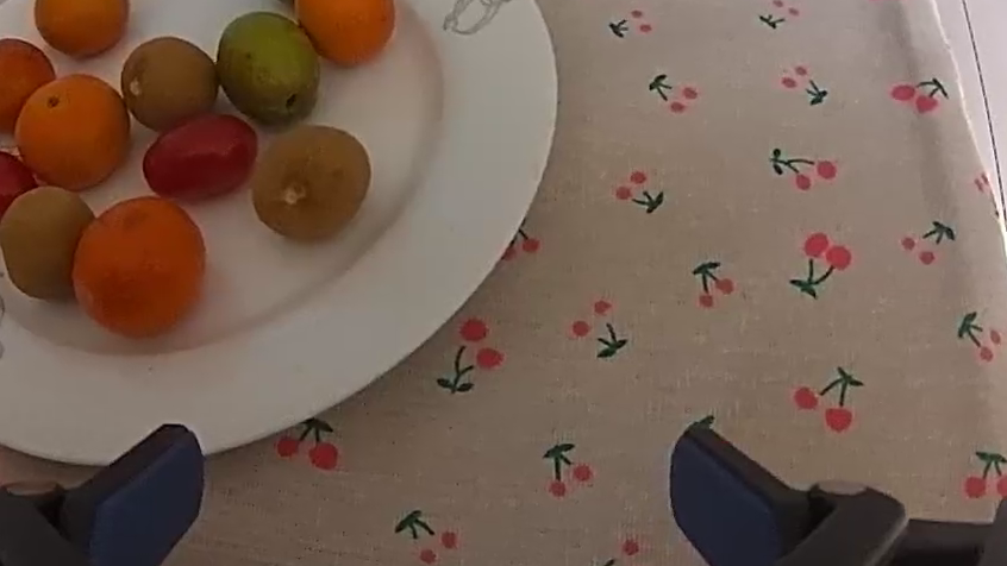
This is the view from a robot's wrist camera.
(1) Counting pixel columns from the left edge, does the red tomato at x=199, y=159 come after the middle column?
Solution: no
(2) If the white plate at x=292, y=326 is the target, which direction of camera turn would correct the aim, right or left?
Solution: left
(3) Which vertical edge of the frame is not the closest one to the white plate at x=292, y=326, left or right?
Solution: right
